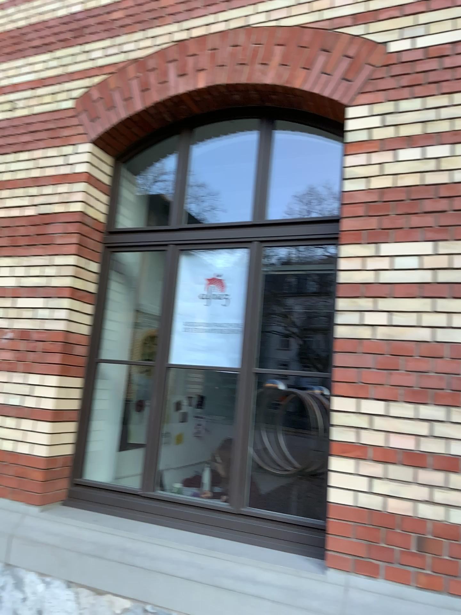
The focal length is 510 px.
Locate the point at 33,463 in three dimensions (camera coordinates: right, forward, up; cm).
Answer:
(-119, 309, -99)

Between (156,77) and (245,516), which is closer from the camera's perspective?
(245,516)

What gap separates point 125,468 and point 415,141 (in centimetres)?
312

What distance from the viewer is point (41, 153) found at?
354cm

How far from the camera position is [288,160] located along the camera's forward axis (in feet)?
14.4

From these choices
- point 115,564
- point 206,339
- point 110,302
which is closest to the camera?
point 115,564

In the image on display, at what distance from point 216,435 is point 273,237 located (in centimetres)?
202

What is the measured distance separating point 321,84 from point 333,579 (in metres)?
2.54

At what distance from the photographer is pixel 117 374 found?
12.9 feet

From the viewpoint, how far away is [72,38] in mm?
3648

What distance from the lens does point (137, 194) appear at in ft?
15.2

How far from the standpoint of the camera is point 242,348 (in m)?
2.98

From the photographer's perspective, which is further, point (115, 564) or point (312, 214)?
point (312, 214)

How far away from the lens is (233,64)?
3.10 m

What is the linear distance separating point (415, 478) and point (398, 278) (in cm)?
92

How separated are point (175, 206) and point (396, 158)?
1847 mm

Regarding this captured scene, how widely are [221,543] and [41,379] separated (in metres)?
1.48

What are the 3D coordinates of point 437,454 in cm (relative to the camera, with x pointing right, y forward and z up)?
(92, 227, -68)

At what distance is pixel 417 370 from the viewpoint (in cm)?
237

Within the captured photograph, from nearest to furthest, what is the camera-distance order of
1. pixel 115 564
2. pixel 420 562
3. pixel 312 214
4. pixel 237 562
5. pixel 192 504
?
pixel 420 562, pixel 237 562, pixel 115 564, pixel 192 504, pixel 312 214

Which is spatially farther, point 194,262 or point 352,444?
point 194,262

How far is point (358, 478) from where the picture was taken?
2.38m

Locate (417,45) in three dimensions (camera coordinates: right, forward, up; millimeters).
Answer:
(986, 2668, 1336)
